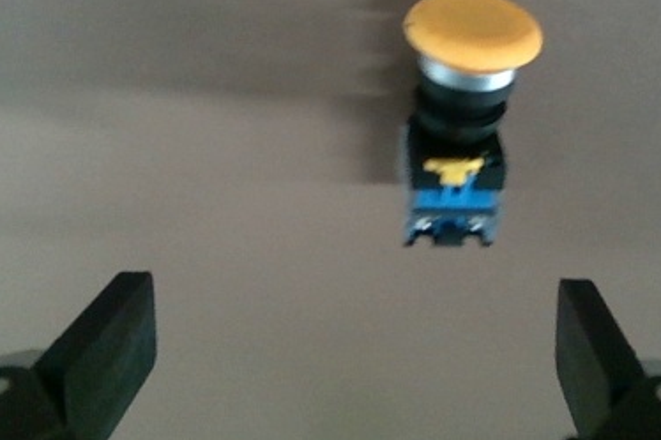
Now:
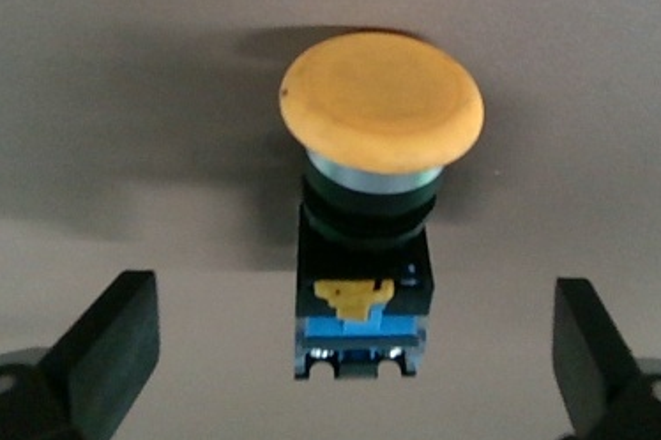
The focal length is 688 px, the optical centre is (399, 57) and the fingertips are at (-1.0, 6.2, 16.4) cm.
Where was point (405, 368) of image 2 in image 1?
[484, 239]
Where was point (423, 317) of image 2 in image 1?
[499, 191]
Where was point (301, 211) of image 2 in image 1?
[411, 119]
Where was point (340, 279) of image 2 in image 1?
[443, 157]
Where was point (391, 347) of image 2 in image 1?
[474, 219]
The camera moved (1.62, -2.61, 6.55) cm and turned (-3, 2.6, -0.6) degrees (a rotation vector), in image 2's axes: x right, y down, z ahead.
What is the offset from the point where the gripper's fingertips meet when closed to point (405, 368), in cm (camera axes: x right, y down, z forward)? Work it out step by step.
Match in image 1: (484, 239)
Lens distortion: small
Corrected for the turn = (484, 239) rotated by (3, -2.6, 0.6) degrees = (450, 201)
Shift in y = 201 − 368 = -167 px
Pixels from centre = 201 − 57 = 144 px
Depth = (focal length × move down − pixels from centre × move ahead) ÷ shift = (688 × (-2.61) − 144 × 6.55) ÷ (-167) = (-1795.68 − 943.2) ÷ (-167) = -2738.88 ÷ (-167) = 16.4 cm
Right of the camera = (x − centre x) × depth ÷ focal length = (405 − 399) × 16.4 ÷ 688 = 0.1 cm
Down from the camera = (y − centre y) × depth ÷ focal length = (368 − 57) × 16.4 ÷ 688 = 7.4 cm
From the fingertips = (right, down, depth) − fingertips = (0.1, 7.4, 16.4) − (-1.0, 6.2, 16.4) = (1.1, 1.2, 0.0) cm
Would the fingertips close on that exact spot? maybe
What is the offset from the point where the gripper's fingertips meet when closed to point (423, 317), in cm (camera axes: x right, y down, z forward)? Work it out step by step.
Match in image 1: (499, 191)
Lens distortion: small
Corrected for the turn = (499, 191) rotated by (3, -2.6, 0.6) degrees = (465, 154)
Shift in y = 154 − 317 = -163 px
Pixels from centre = 154 − 57 = 97 px
Depth = (focal length × move down − pixels from centre × move ahead) ÷ shift = (688 × (-2.61) − 97 × 6.55) ÷ (-163) = (-1795.68 − 635.35) ÷ (-163) = -2431.03 ÷ (-163) = 14.9 cm
Right of the camera = (x − centre x) × depth ÷ focal length = (423 − 399) × 14.9 ÷ 688 = 0.5 cm
Down from the camera = (y − centre y) × depth ÷ focal length = (317 − 57) × 14.9 ÷ 688 = 5.6 cm
From the fingertips = (right, down, depth) − fingertips = (0.5, 5.6, 14.9) − (-1.0, 6.2, 16.4) = (1.5, -0.6, -1.5) cm
Would the fingertips close on that exact spot? yes
